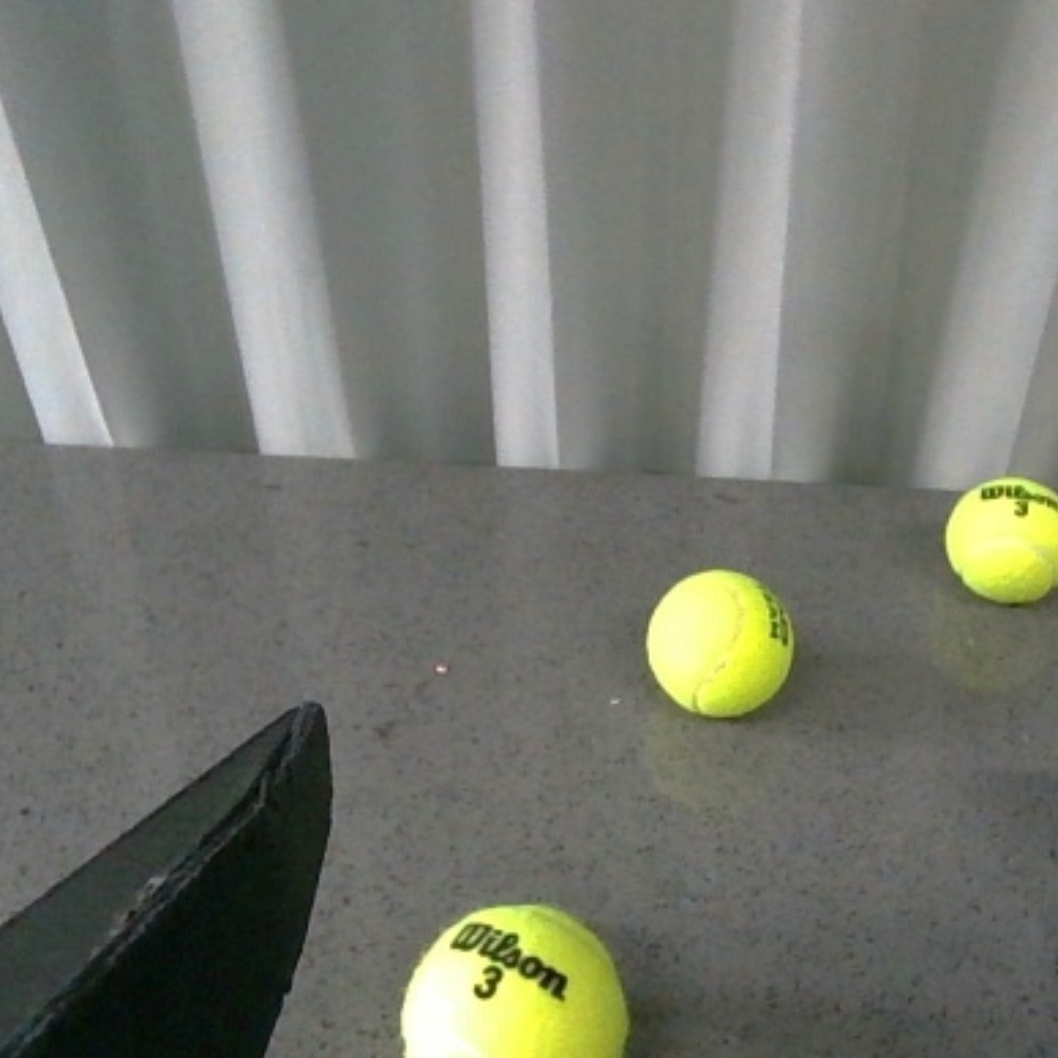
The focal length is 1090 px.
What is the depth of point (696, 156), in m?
0.614
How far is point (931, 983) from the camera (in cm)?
39.0
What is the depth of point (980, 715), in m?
0.519
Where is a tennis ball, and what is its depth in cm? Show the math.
Position in the image: (514, 1010)
Edges: (402, 1025), (625, 1025)
Size in the image = 625 - 402 = 223 px
Actual size: about 6.6 cm
Depth = focal length * actual size / size in the image = 1090 * 6.6 / 223 = 32.3 cm
